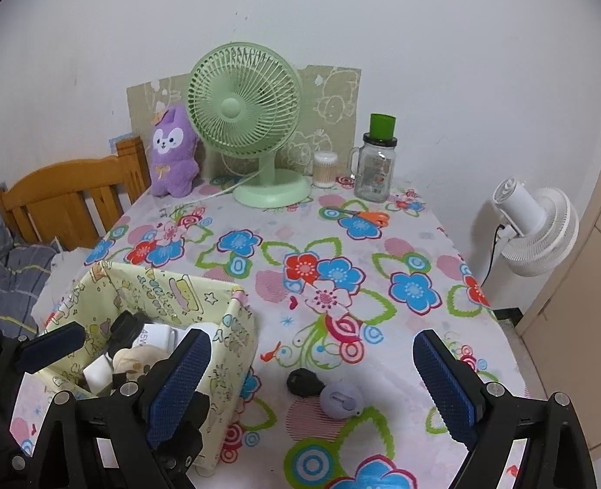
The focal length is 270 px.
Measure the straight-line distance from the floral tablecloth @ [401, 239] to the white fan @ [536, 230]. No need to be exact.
The distance separating the floral tablecloth @ [401, 239] and the white fan @ [536, 230] is roughly 0.46 meters.
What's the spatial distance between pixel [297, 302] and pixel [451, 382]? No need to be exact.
From pixel [297, 302] to pixel [451, 382] it is 0.28 meters.
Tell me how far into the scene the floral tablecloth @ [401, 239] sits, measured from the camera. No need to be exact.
The z-distance from the camera to the floral tablecloth @ [401, 239] is 0.46 meters.
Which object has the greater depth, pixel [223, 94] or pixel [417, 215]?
Of the pair pixel [223, 94] and pixel [417, 215], the one farther out is pixel [417, 215].
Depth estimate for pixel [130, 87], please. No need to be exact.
Pixel [130, 87] has a depth from the camera of 0.51 meters.
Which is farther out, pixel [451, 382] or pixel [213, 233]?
Out of pixel [451, 382] and pixel [213, 233], the one further from the camera is pixel [213, 233].
